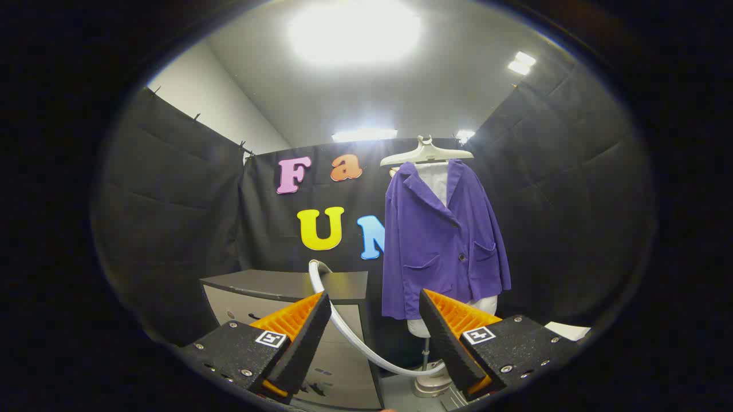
[INFO] the spot at (412, 108) or the spot at (358, 213) nearer camera: The spot at (358, 213)
[INFO] camera range to the spot at (287, 96): 1.80 m
[INFO] the spot at (234, 127) depth from viewpoint: 1.37 m
[INFO] the spot at (328, 245) distance from viewpoint: 1.12 m
[INFO] depth to the spot at (303, 136): 3.01 m
[INFO] the spot at (348, 183) observed depth: 1.26 m
